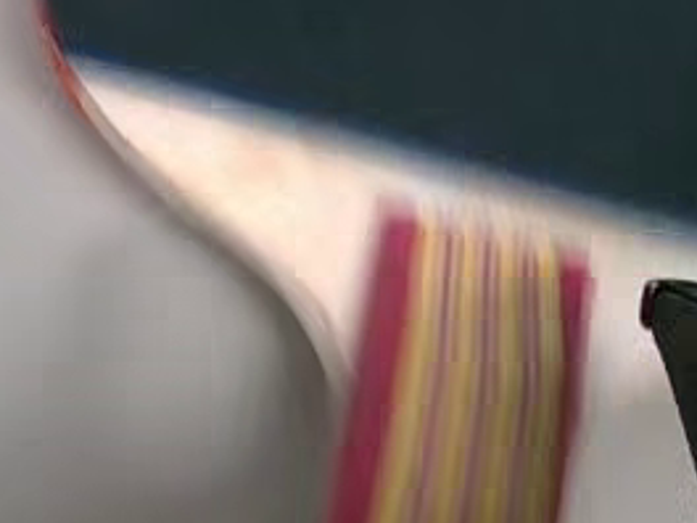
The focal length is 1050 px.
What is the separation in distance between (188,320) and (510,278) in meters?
0.04

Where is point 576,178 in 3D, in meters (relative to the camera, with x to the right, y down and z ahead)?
(0.032, -0.012, 0.153)

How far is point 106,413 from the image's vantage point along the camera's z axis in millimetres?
134

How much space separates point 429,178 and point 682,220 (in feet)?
0.12

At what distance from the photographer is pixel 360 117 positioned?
14.7 centimetres

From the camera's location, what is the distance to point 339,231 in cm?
14.0

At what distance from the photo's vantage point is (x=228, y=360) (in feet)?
0.46

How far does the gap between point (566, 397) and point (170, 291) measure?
0.05m

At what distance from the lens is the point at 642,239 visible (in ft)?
0.50

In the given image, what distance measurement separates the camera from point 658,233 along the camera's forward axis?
15.4cm

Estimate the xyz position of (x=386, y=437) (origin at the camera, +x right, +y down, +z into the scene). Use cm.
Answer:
(0.4, 2.1, 12.8)

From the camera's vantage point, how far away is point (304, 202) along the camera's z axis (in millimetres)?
140

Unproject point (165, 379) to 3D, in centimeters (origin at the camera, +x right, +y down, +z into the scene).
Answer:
(-2.5, 1.6, 13.8)

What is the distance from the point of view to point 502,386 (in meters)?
0.14

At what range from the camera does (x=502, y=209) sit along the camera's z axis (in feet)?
0.48
